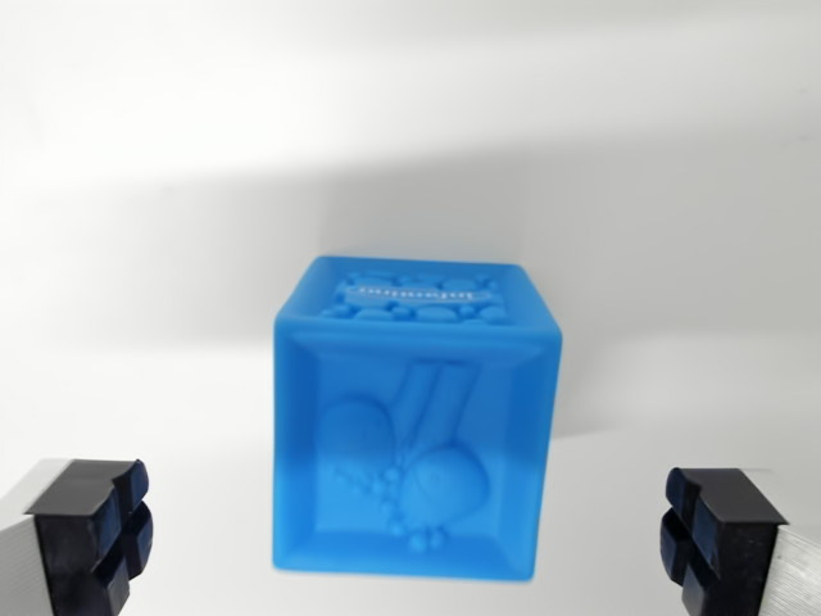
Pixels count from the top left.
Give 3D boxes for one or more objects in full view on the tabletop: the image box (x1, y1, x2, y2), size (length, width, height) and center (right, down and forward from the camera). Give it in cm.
1. blue rubber cube: [273, 257, 561, 580], [5.3, 5.1, 5.1], [0.1, 2.0, 14.7] cm

